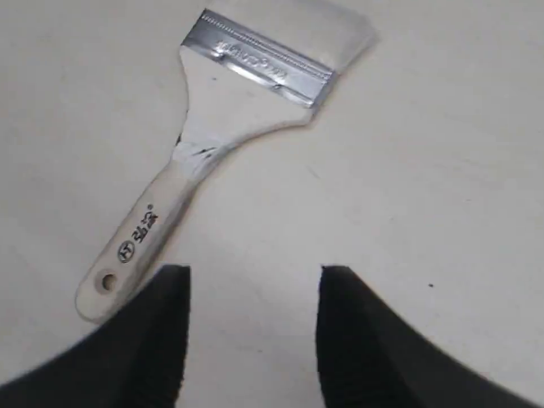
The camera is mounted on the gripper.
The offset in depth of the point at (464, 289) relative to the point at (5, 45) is -8.6 centimeters.
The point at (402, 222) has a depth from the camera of 27.4 centimeters.
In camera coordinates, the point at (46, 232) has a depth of 30.7 centimeters.
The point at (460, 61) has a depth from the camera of 29.0 centimeters.
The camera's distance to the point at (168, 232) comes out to 29.4 centimeters.
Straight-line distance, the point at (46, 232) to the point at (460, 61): 26.4 centimeters.
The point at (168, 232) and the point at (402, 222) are 13.1 centimeters apart.
